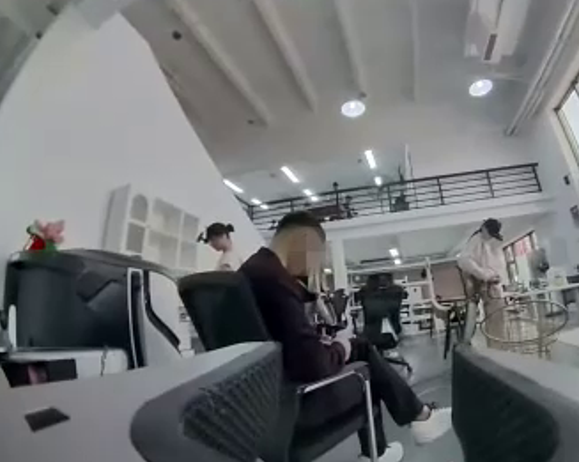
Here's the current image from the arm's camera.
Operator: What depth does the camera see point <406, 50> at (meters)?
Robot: 4.65 m.
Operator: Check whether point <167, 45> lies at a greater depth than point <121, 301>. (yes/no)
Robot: Yes.
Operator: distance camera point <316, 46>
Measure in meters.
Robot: 5.08 m.
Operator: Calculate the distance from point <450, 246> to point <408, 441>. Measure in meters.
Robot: 5.49 m.
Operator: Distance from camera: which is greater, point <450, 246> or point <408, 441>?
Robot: Point <450, 246>.
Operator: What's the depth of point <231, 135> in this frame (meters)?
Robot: 7.44 m.
